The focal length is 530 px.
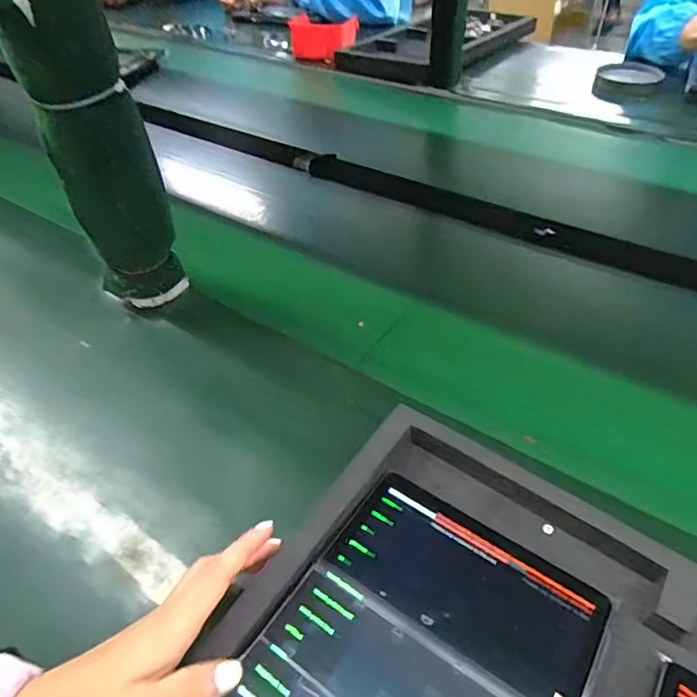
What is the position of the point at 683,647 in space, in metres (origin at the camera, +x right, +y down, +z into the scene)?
(0.199, 0.178, 0.315)

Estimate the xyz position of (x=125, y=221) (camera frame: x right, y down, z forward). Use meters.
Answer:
(-0.210, -0.119, 0.496)

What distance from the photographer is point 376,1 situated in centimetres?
116.3

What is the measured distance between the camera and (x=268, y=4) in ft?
3.921

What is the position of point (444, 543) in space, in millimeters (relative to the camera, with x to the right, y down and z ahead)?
(64, 130, 354)

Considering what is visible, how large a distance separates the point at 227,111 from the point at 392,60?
321 millimetres

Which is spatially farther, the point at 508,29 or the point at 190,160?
the point at 508,29

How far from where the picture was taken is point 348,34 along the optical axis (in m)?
1.035

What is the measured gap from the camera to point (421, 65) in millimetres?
911

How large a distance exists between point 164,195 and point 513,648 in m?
0.461

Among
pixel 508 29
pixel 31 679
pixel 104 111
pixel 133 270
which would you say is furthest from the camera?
pixel 508 29

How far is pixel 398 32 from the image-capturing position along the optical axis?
41.70 inches

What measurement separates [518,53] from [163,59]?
28.36 inches

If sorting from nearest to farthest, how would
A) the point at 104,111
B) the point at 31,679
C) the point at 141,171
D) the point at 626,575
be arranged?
the point at 31,679 < the point at 626,575 < the point at 104,111 < the point at 141,171

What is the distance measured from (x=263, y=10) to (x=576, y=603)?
51.95 inches

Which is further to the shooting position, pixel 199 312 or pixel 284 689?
pixel 199 312

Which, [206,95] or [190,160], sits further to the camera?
[206,95]

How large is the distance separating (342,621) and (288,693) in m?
0.048

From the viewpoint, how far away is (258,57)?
113.1cm

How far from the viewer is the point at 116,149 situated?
452 mm

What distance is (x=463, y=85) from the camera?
92.0cm

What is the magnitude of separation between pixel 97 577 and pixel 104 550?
18 mm

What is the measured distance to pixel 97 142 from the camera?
0.442 m
